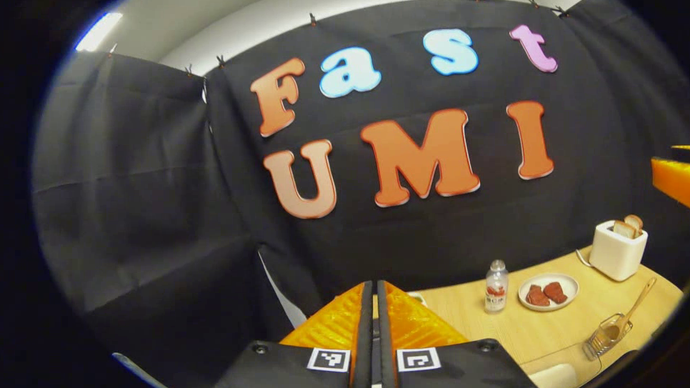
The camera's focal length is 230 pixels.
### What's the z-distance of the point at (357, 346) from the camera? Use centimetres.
7

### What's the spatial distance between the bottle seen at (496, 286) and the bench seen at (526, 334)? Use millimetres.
196

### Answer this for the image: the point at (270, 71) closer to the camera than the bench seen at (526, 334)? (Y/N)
N

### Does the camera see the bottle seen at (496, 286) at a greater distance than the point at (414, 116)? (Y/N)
N

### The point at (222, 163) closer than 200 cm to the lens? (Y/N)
Y

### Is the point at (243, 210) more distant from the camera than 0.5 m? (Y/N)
Y

